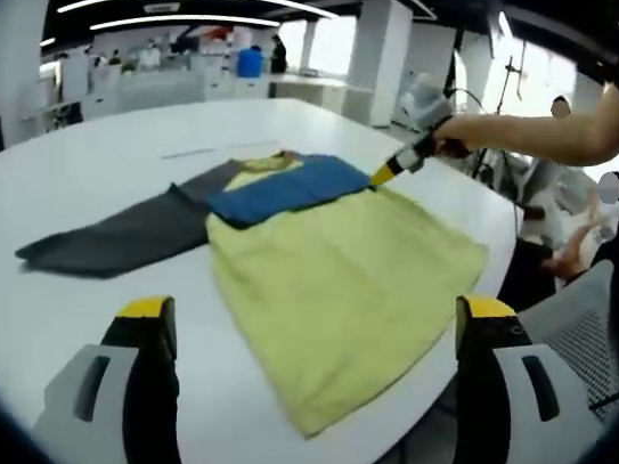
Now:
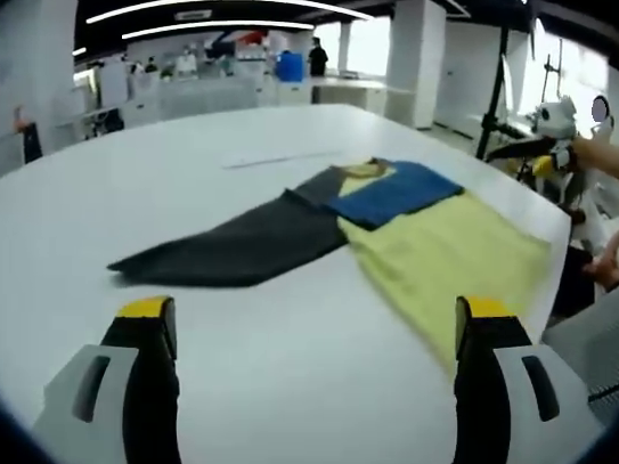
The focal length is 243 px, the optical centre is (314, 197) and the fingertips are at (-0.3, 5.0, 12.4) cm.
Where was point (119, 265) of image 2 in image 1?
[22, 252]
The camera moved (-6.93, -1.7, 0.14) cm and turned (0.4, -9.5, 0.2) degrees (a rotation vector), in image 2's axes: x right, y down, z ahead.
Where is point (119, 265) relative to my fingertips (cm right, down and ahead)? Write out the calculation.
In image 1: (22, 252)
Lens distortion: too large to triangulate
Estimated depth ≈ 21.4 cm
Right of the camera ≈ -23.8 cm
Down from the camera ≈ 8.3 cm
From the fingertips = (right, down, depth) - fingertips = (-23.8, 8.3, 21.4) - (-0.3, 5.0, 12.4) = (-23.5, 3.3, 9.0) cm
Is that point where the fingertips would close? no
